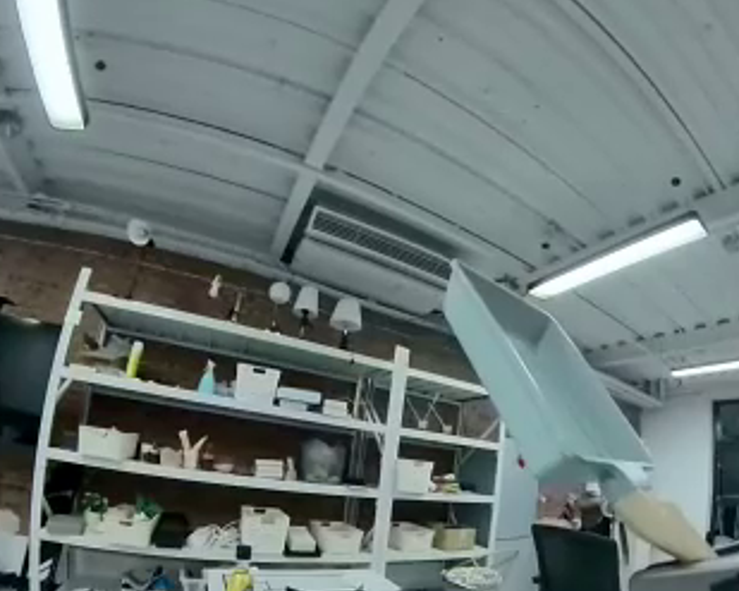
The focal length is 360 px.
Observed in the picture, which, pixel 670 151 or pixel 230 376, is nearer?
pixel 670 151

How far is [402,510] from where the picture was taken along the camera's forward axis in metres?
2.586

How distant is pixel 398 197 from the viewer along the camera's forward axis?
2486 millimetres

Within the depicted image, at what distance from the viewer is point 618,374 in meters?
4.430

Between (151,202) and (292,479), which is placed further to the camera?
(151,202)

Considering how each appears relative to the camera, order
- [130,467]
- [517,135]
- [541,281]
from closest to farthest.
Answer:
[130,467] → [517,135] → [541,281]

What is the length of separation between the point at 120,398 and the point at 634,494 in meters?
2.834

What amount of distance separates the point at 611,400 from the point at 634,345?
4220mm

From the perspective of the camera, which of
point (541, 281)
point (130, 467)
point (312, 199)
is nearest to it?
point (130, 467)

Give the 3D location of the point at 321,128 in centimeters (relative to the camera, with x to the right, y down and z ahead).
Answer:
(-24.1, -84.2, 186.0)

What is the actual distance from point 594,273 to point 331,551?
2.391 meters

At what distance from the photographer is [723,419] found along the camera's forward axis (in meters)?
3.564

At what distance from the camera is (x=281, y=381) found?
2.641 meters

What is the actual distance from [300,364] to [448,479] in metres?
1.375

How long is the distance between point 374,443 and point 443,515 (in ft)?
3.156

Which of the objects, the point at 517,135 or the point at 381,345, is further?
the point at 381,345

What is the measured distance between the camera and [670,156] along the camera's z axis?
1638 mm

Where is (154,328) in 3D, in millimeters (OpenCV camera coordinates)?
(-1413, 151, 2258)

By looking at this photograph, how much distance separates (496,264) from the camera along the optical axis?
114.16 inches

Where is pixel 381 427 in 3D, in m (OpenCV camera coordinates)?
(0.067, 0.818, 2.162)

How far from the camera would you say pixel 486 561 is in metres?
2.136

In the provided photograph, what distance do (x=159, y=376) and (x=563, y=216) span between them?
2.958m

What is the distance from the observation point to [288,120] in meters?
2.065
